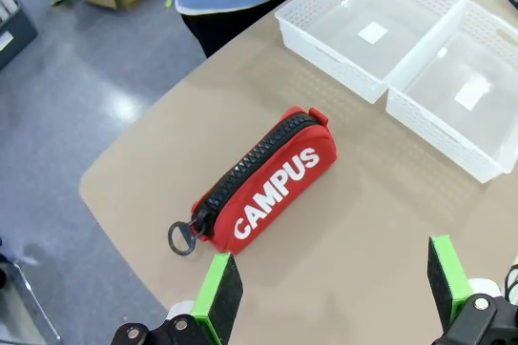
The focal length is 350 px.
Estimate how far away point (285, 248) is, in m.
0.449
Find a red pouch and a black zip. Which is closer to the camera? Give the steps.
Red pouch: at (296, 152), depth: about 42.7 cm
Black zip: at (211, 207), depth: about 38.0 cm
Compare the depths: 38.0 < 42.7
Closer: black zip
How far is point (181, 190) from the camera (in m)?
0.482
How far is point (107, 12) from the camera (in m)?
1.980
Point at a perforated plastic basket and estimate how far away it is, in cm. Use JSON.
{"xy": [355, 24], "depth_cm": 61.5}
